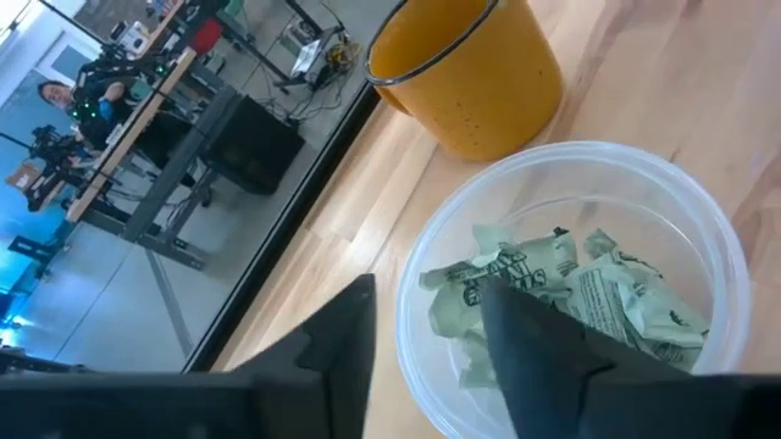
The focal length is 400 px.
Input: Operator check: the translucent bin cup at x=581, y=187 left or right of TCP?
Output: right
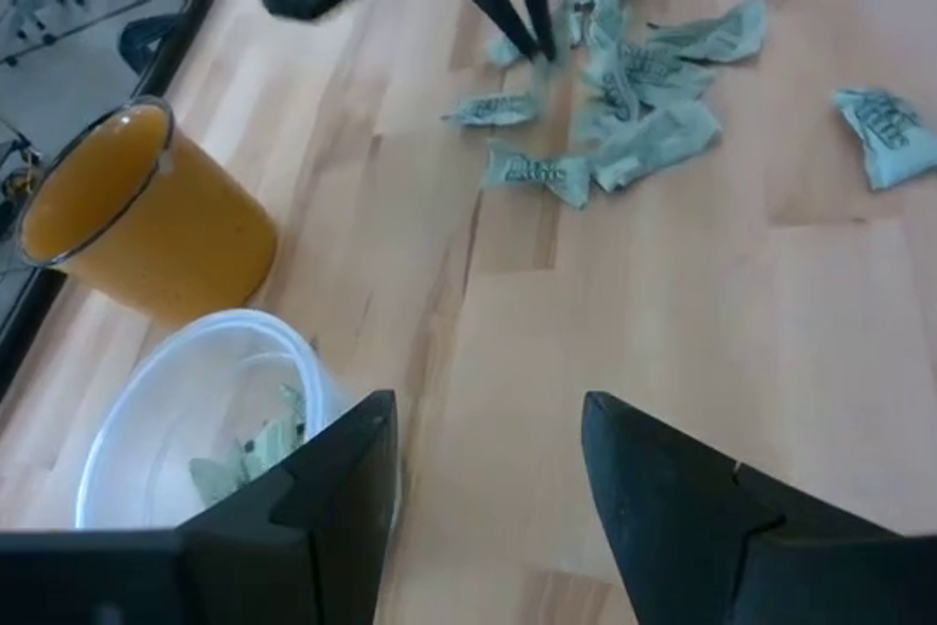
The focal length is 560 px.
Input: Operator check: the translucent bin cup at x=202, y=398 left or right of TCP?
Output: left
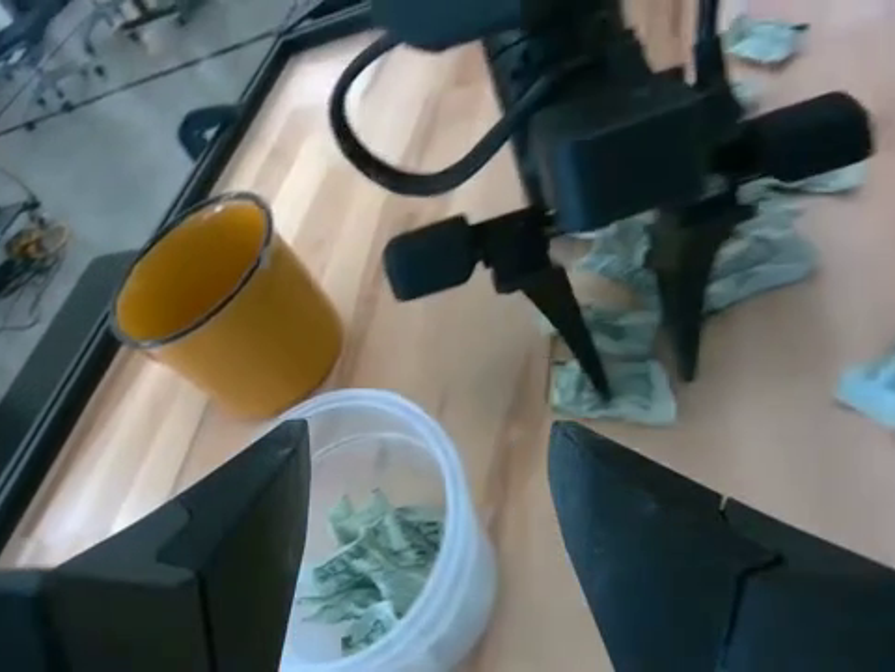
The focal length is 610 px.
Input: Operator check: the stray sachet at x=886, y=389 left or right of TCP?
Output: right
